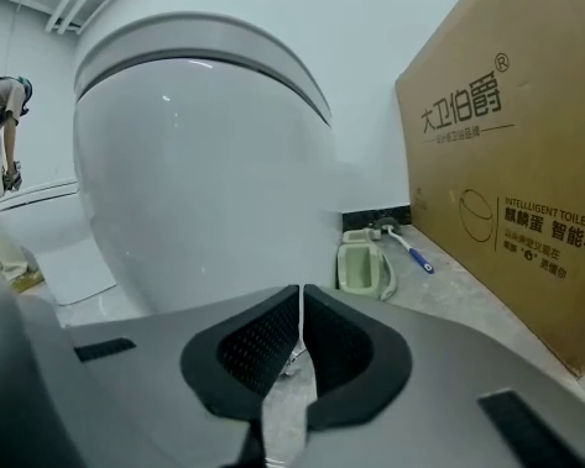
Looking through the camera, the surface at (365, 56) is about 548mm away.
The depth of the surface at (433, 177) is 486mm.
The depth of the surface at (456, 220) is 403mm.
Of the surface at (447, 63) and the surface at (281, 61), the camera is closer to the surface at (281, 61).
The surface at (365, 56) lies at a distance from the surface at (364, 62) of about 33mm.
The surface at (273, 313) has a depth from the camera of 88mm.
